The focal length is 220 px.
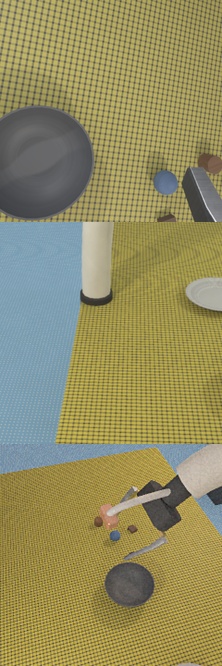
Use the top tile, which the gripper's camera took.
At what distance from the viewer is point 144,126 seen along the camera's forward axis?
1.381 ft

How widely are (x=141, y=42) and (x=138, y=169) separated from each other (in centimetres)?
23.5

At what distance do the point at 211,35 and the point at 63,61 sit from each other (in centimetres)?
31.2

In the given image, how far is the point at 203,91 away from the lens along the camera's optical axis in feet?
1.522

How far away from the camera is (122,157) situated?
1.330 feet

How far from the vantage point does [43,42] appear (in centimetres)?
36.3

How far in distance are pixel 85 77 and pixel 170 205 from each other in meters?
0.293

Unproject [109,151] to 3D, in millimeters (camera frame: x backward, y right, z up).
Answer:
(-398, -2, -73)

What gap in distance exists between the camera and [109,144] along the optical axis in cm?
39.8

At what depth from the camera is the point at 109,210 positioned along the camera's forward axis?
1.302ft

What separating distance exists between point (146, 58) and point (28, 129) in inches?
9.84

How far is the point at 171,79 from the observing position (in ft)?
1.445

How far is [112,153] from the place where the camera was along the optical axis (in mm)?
400

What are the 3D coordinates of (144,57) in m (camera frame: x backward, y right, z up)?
(-0.423, 0.063, 0.100)

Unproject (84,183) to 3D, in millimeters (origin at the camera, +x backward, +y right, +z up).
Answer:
(-335, -40, -111)

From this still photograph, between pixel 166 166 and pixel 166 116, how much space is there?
0.096 metres

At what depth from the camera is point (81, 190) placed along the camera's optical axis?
33.1 cm
